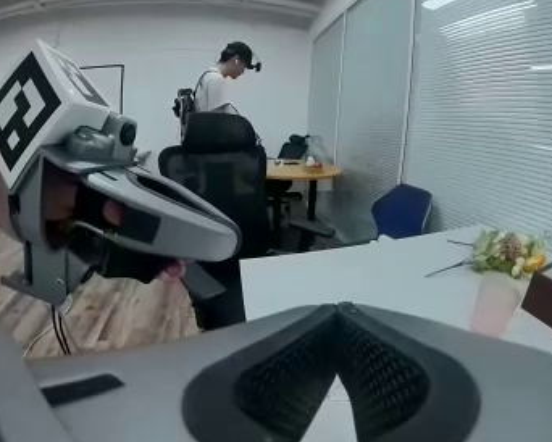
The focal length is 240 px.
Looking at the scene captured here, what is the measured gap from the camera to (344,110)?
83.84 inches

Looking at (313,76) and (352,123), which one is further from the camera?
(313,76)

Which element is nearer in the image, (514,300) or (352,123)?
(514,300)

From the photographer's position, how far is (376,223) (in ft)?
4.676

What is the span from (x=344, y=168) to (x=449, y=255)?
175.4cm

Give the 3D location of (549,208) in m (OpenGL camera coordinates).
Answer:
(0.947, 0.006, -0.530)

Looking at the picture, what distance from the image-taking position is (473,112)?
799 mm

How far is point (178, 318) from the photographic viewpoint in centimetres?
143.3

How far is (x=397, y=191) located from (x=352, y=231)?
2.987 feet

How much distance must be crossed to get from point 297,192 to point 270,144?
817 millimetres

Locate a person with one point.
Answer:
(221, 102)

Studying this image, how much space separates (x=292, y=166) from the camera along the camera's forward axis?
6.952ft

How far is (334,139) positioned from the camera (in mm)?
2401

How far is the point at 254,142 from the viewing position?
3.699 ft

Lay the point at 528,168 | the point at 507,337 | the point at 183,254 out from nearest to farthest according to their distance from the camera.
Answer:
1. the point at 183,254
2. the point at 507,337
3. the point at 528,168

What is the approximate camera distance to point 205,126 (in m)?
1.013

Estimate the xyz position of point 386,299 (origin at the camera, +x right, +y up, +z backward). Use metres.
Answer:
(0.227, -0.174, -0.481)

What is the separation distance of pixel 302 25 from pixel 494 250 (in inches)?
145.71
